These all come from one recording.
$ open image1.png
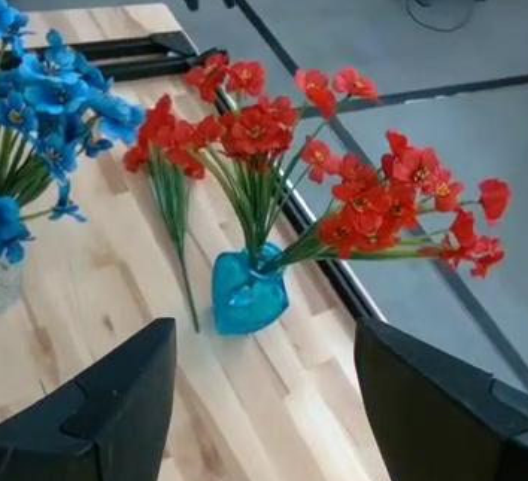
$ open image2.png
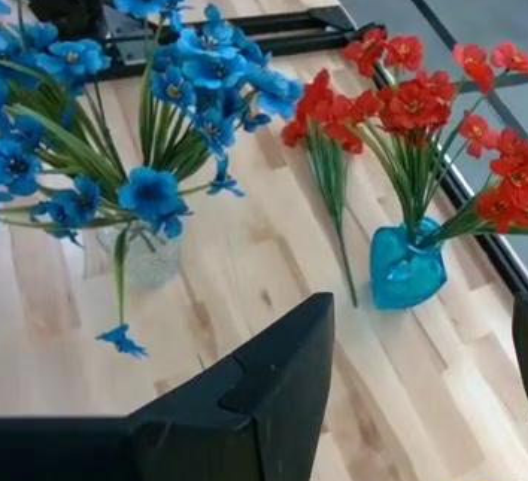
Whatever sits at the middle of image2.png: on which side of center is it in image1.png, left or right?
left
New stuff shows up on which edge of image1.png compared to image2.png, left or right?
right
